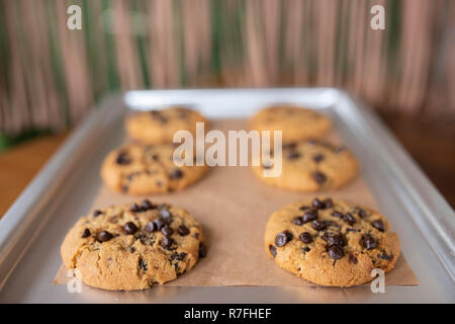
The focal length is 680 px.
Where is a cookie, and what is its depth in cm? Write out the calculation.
Location: (132, 245)
Endpoints: (61, 254), (203, 238)
Span in the image = √((203 - 61)² + (254 - 238)²) = 143 px
Actual span ≈ 8.3 cm
Depth = focal length × actual span / span in the image = 680 × 8.3 / 143 = 39.5 cm
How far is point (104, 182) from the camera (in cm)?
47.3
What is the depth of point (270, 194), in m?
0.46
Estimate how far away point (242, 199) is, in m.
0.45
